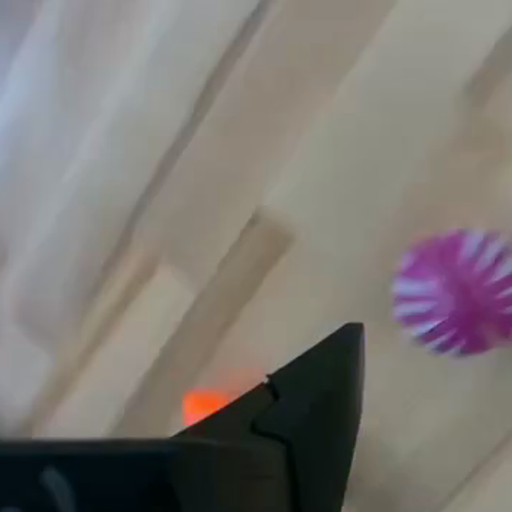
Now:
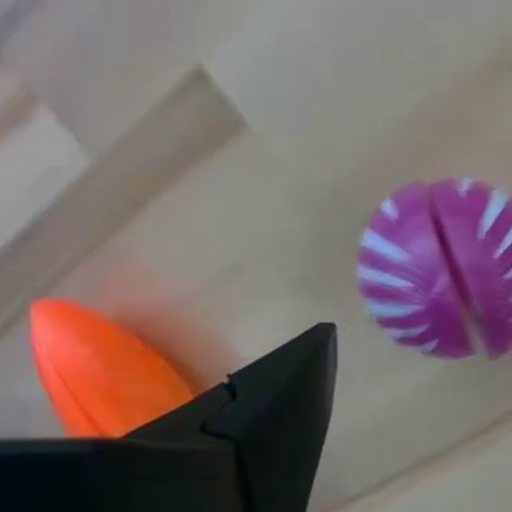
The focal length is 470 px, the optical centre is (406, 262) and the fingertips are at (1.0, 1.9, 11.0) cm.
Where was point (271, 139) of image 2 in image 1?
[313, 241]
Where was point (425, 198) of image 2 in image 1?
[432, 246]
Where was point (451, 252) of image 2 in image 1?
[457, 277]
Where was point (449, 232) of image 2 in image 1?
[451, 265]
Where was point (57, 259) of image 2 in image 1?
[188, 366]
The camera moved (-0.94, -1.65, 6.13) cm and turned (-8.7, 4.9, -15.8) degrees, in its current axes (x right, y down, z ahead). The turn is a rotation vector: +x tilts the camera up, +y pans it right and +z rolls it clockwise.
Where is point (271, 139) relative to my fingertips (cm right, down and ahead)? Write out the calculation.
Match in image 1: (313, 241)
Lens distortion: small
Corrected for the turn = (313, 241) rotated by (8.7, -4.9, 15.8) degrees = (288, 137)
Shift in x = 288 - 271 = 17 px
Pixels from centre = 288 - 406 = -118 px
Depth = (focal length * move right - pixels from centre * move ahead) / shift = (470 * (-0.94) - (-118) * 6.13) / 17 = (-441.8 - (-723.34)) / 17 = 281.54 / 17 = 16.6 cm
Right of the camera = (x - centre x) * depth / focal length = (271 - 406) * 16.6 / 470 = -4.8 cm
Down from the camera = (y - centre y) * depth / focal length = (139 - 262) * 16.6 / 470 = -4.3 cm
From the fingertips = (right, down, depth) - fingertips = (-4.8, -4.3, 16.6) - (1.0, 1.9, 11.0) = (-5.8, -6.2, 5.6) cm
Is that point where the fingertips would close? no
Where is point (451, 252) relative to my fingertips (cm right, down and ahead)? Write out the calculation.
Match in image 1: (457, 277)
Lens distortion: small
Corrected for the turn = (457, 277) rotated by (8.7, -4.9, 15.8) degrees = (421, 214)
Shift in y = 214 - 252 = -38 px
Pixels from centre = 214 - 262 = -48 px
Depth = (focal length * move down - pixels from centre * move ahead) / shift = (470 * (-1.65) - (-48) * 6.13) / (-38) = (-775.5 - (-294.24)) / (-38) = -481.26 / (-38) = 12.7 cm
Right of the camera = (x - centre x) * depth / focal length = (451 - 406) * 12.7 / 470 = 1.2 cm
Down from the camera = (y - centre y) * depth / focal length = (252 - 262) * 12.7 / 470 = -0.3 cm
From the fingertips = (right, down, depth) - fingertips = (1.2, -0.3, 12.7) - (1.0, 1.9, 11.0) = (0.2, -2.2, 1.7) cm
Is that point where the fingertips would close? no
